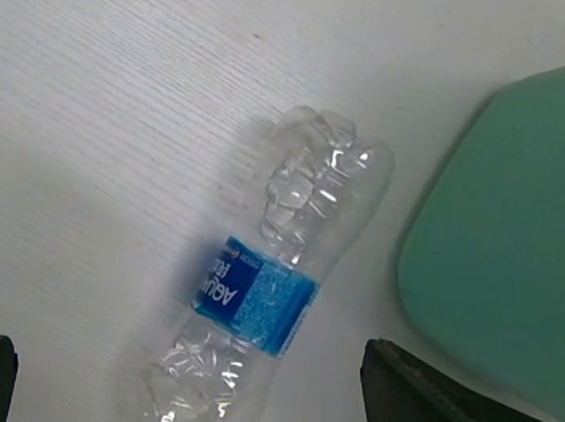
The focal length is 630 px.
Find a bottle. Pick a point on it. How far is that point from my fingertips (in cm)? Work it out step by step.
Where the fingertips would meet: pixel (184, 351), depth: about 14.9 cm
Bottle: pixel (199, 398), depth: about 36.8 cm
Forward = object depth - fingertip depth = 36.8 - 14.9 = 21.9 cm
Right of the fingertips: about 0.1 cm
Down from the fingertips: about 5.2 cm
Total distance = sqrt(forward^2 + right^2 + down^2) = sqrt(21.9^2 + 0.1^2 + 5.2^2) = 22.5 cm
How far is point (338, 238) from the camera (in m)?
0.375
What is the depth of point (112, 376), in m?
0.354
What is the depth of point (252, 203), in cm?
35.8
